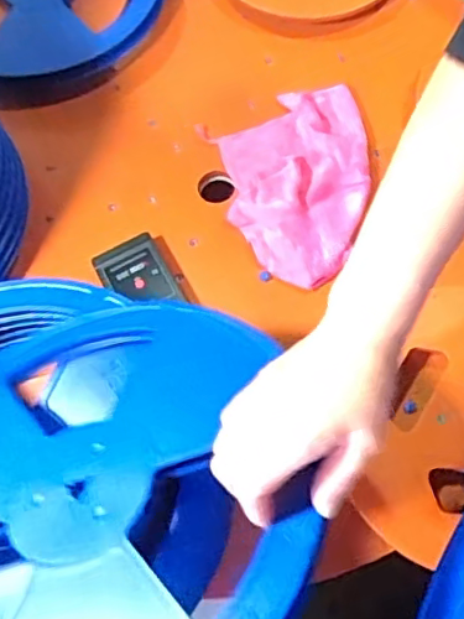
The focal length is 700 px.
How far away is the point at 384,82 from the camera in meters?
0.88

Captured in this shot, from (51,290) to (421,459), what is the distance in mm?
373

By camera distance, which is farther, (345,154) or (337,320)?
(345,154)

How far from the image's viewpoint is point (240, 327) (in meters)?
0.55

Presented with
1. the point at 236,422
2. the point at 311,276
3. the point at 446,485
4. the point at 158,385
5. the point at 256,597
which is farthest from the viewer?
the point at 311,276

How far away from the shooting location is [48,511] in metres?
0.48

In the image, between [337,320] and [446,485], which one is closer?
[337,320]

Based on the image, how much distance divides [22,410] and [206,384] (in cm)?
14.3

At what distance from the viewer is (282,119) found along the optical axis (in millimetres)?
828

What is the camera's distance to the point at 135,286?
75.3cm

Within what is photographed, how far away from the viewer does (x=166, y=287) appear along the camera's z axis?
755 mm

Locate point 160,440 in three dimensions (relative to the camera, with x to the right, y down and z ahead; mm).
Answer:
(-48, 88, 494)

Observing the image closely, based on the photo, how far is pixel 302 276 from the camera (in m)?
0.74

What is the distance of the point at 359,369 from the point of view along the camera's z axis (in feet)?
1.34

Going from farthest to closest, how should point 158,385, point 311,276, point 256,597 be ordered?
1. point 311,276
2. point 158,385
3. point 256,597

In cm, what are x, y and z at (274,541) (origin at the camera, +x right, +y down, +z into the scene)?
(2.6, 13.7, 42.7)

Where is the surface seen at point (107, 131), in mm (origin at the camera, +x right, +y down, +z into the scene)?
(-153, -219, 861)

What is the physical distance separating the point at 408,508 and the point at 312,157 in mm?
393

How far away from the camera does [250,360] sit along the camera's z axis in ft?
1.73

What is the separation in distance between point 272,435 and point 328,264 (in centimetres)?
34.5

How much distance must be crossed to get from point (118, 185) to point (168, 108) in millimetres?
123

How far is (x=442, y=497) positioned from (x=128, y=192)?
481mm
